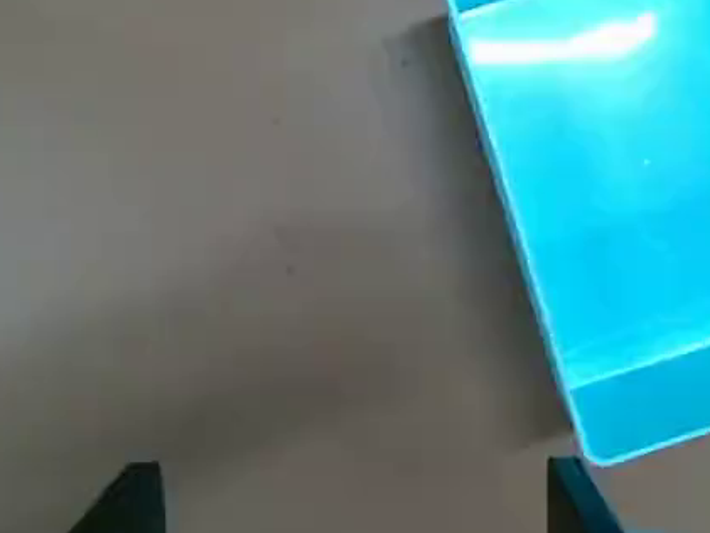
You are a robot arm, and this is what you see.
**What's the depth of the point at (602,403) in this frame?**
roughly 467 millimeters

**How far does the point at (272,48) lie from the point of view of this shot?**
roughly 469 millimeters

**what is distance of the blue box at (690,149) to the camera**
roughly 463 millimeters

